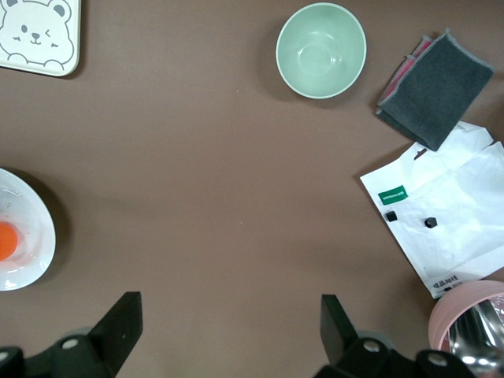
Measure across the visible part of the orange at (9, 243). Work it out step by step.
Actual size ~ 5.3 cm
Edge pixels: (9, 224), (9, 256)
Size in pixels = 256 - 224 = 32 px
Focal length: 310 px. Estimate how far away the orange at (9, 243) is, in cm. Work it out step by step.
Depth = focal length * actual size / size in pixels = 310 * 5.3 / 32 = 51.3 cm
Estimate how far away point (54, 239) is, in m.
0.497
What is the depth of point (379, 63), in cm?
45.3
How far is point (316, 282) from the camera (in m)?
0.539
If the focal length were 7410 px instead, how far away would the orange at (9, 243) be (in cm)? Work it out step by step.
Depth = focal length * actual size / size in pixels = 7410 * 5.3 / 32 = 1227.3 cm
